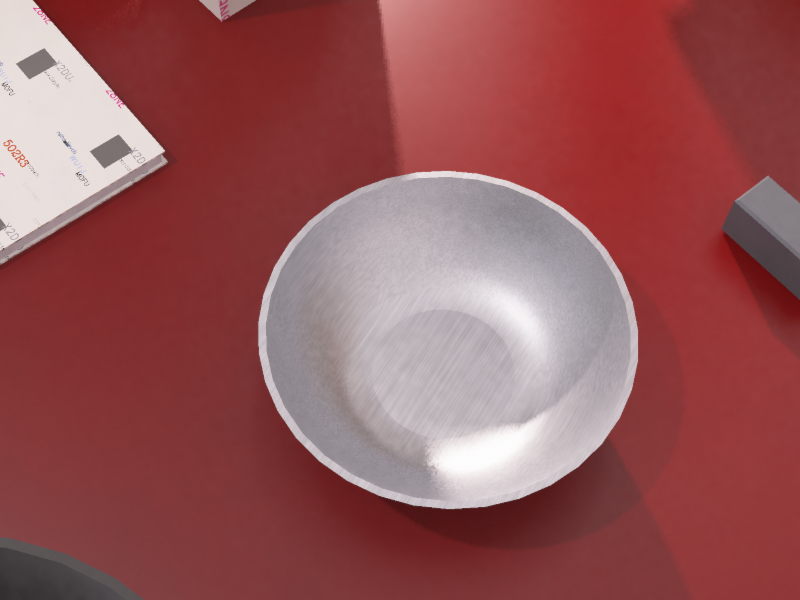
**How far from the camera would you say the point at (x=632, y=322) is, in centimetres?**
~47 centimetres

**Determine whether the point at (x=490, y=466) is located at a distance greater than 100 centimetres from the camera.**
no

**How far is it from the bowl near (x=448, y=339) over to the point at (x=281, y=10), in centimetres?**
~21 centimetres

